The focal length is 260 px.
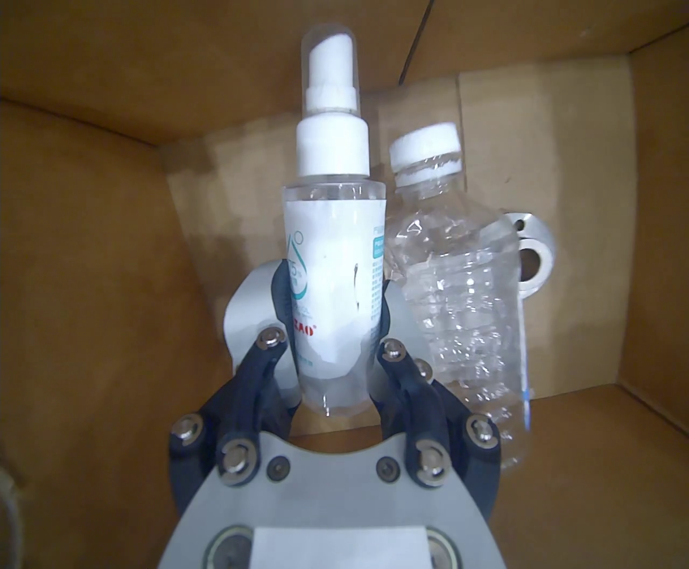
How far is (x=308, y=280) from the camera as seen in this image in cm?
9.4

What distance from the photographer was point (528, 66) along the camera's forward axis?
130 mm

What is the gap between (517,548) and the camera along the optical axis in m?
0.108

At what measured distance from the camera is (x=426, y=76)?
0.131 meters

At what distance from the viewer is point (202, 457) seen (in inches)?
2.45

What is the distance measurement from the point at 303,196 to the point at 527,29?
13.3 centimetres

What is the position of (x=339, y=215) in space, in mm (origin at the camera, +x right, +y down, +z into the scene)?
(2, -23, 84)

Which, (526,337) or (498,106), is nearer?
(498,106)

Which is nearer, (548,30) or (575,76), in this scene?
(548,30)

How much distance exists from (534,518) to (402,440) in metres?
0.124

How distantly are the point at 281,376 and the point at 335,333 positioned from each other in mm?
25

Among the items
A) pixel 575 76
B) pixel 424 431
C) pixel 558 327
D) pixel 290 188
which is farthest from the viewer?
pixel 558 327

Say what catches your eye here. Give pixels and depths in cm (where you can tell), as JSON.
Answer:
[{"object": "water bottle", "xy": [457, 312]}, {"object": "spray bottle", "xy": [334, 269], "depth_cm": 9.0}]

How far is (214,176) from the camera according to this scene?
0.496 feet

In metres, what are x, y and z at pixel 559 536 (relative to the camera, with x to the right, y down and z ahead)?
(0.106, 0.117, 0.105)

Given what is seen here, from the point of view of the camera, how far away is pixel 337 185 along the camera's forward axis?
0.272 feet

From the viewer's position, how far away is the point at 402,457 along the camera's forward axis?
60mm

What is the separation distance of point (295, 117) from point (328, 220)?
0.094 meters
